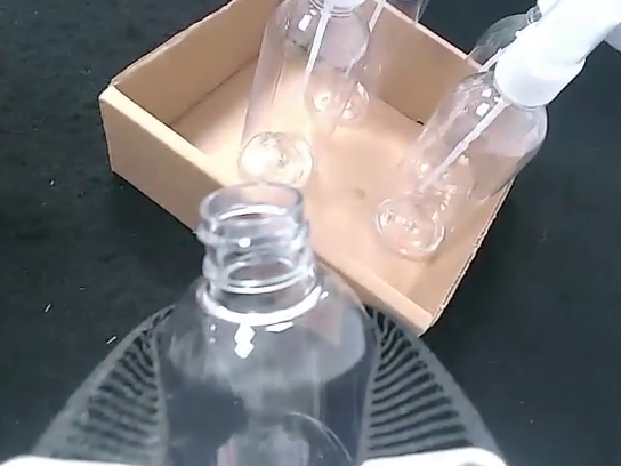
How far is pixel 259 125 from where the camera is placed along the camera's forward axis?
0.742 ft

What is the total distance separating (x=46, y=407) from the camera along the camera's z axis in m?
0.189

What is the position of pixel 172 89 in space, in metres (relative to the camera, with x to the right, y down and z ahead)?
(-0.064, -0.067, 0.239)

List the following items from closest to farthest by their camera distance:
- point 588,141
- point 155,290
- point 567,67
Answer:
point 567,67 < point 155,290 < point 588,141

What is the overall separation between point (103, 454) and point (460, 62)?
0.783 ft

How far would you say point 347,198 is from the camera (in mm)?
263

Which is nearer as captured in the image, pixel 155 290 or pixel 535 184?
pixel 155 290

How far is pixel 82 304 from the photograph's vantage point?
0.208 meters

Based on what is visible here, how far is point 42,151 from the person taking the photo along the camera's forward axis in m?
0.233

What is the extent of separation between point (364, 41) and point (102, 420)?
152mm

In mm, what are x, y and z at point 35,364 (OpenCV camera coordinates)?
(-103, 49, 194)

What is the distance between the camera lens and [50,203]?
0.732ft

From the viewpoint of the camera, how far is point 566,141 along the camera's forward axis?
0.323 meters

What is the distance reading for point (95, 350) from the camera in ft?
0.661

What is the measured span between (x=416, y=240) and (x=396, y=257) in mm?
13

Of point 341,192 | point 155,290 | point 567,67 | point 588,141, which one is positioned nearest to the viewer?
point 567,67

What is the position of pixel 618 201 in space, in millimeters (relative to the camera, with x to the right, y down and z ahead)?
(180, -18, 309)

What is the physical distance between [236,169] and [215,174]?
0.061 meters

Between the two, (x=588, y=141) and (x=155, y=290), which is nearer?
(x=155, y=290)

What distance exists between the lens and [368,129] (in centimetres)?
28.8

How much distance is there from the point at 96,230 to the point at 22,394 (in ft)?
0.231

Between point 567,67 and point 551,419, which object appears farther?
point 551,419

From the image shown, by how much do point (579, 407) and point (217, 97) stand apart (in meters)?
0.230
